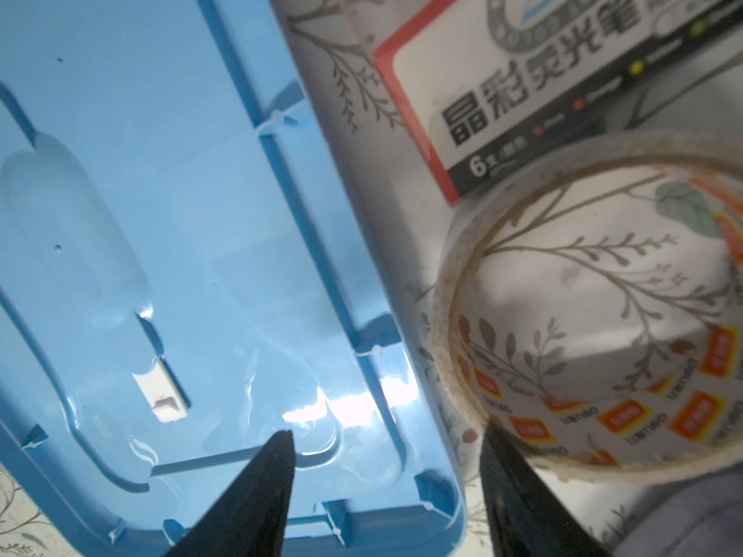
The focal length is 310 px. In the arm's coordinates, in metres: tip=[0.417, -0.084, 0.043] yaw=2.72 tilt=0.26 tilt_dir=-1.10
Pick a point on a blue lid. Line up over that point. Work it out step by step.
Blue lid: pixel (150, 241)
Spot straight below the gripper: (400, 383)
Gap right in the image ≈ -0.096 m
Gap up in the image ≈ 0.050 m
Image right, in the arm's axes = (cos(yaw), sin(yaw)) = (cos(2.72), sin(2.72)) = (-0.912, 0.409)
Image up, in the arm's axes = (-sin(yaw), cos(yaw)) = (-0.409, -0.912)
Move = gap right * image right + gap up * image up = -0.096 * (-0.912, 0.409) + 0.050 * (-0.409, -0.912) = (0.067, -0.085) m
New position = tip + move = (0.417, -0.084) + (0.067, -0.085) = (0.484, -0.169) m
Distance to move = sqrt(0.067^2 + (-0.085)^2) = 0.108 m
Lined up to begin with (within 0.02 m)? 0.108 >= 0.02, so no
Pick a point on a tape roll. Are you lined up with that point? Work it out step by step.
Tape roll: pixel (634, 309)
Spot straight below the gripper: (400, 383)
Gap right in the image ≈ 0.072 m
Gap up in the image ≈ 0.037 m
Image right, in the arm's axes = (cos(yaw), sin(yaw)) = (cos(2.72), sin(2.72)) = (-0.912, 0.409)
Image up, in the arm's axes = (-sin(yaw), cos(yaw)) = (-0.409, -0.912)
Move = gap right * image right + gap up * image up = 0.072 * (-0.912, 0.409) + 0.037 * (-0.409, -0.912) = (-0.081, -0.004) m
New position = tip + move = (0.417, -0.084) + (-0.081, -0.004) = (0.336, -0.088) m
Distance to move = sqrt((-0.081)^2 + (-0.004)^2) = 0.081 m
Lined up (within 0.02 m)? 0.081 >= 0.02, so no
